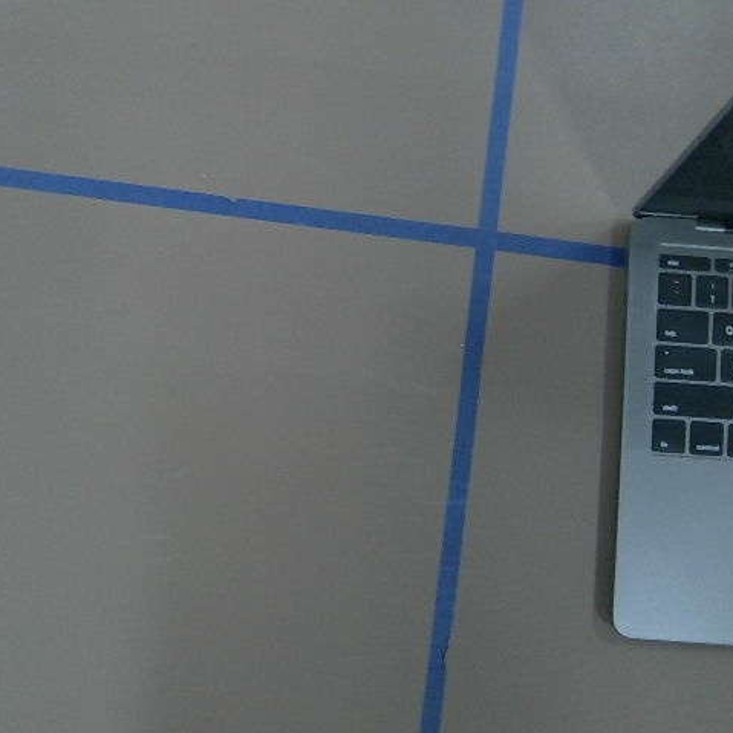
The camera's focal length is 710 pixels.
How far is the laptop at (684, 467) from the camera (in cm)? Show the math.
Physical size ≈ 24.0 cm
Endpoints: (684, 153), (684, 640)
Size in pixels = 640 - 153 = 487 px
Distance = focal length * physical size / size in pixels = 710 * 24.0 / 487 = 35.0 cm
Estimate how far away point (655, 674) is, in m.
0.367
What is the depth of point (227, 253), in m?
0.370
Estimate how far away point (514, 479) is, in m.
0.369
